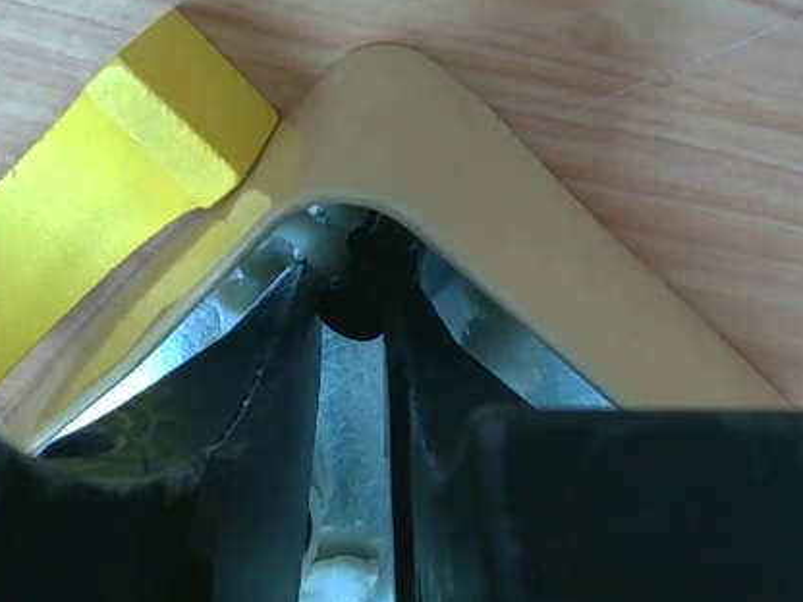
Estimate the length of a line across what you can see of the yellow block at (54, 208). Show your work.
Physical size ≈ 2.4 cm
Opposite edges: (14, 168), (114, 267)
Size in pixels = √((114 − 14)² + (267 − 168)²) = 141 px
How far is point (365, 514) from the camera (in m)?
0.167
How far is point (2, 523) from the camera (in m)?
0.036
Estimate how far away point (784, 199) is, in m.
0.137
